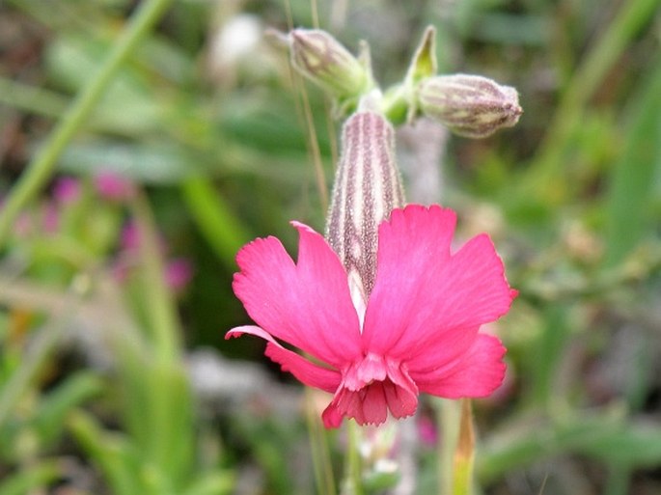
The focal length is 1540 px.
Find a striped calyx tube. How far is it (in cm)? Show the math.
Pixel: (363, 196)
Opposite edges: (355, 304), (371, 111)
Size in pixels = sqrt((371 - 355)^2 + (304 - 111)^2) = 194 px
True size: about 1.7 cm
Distance = focal length * true size / size in pixels = 1540 * 1.7 / 194 = 13.5 cm
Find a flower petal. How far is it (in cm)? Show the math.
Pixel: (430, 288)
Opposite edges: (413, 370), (448, 209)
Size in pixels = sqrt((448 - 413)^2 + (370 - 209)^2) = 165 px
True size: about 1.2 cm
Distance = focal length * true size / size in pixels = 1540 * 1.2 / 165 = 11.2 cm
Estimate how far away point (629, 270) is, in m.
0.193
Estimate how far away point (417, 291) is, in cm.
11.2
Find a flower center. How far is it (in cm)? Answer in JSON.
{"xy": [375, 391], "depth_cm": 12.0}
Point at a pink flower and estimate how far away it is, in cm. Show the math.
Pixel: (391, 321)
Opposite edges: (246, 310), (504, 313)
Size in pixels = sqrt((504 - 246)^2 + (313 - 310)^2) = 258 px
True size: about 1.9 cm
Distance = focal length * true size / size in pixels = 1540 * 1.9 / 258 = 11.3 cm
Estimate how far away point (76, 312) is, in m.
0.195
